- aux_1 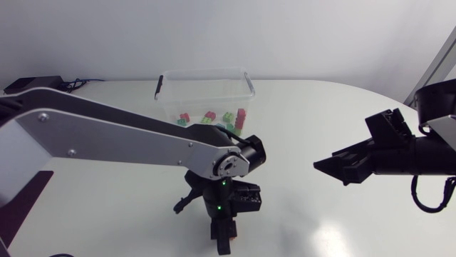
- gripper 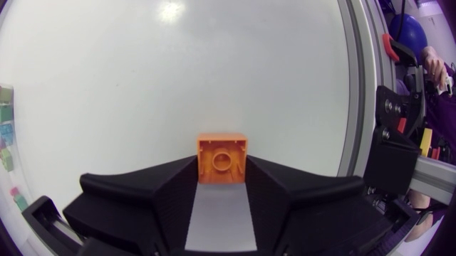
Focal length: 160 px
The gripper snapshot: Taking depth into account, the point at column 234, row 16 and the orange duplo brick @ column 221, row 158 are 11.1 cm apart.
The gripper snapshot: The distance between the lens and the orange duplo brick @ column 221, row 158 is 10.0 cm.
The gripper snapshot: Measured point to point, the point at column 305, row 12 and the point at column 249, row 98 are 11.3 cm apart.
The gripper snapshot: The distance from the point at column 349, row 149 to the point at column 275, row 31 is 14.7 cm.
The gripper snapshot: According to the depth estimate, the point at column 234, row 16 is 11.6 cm from the camera.
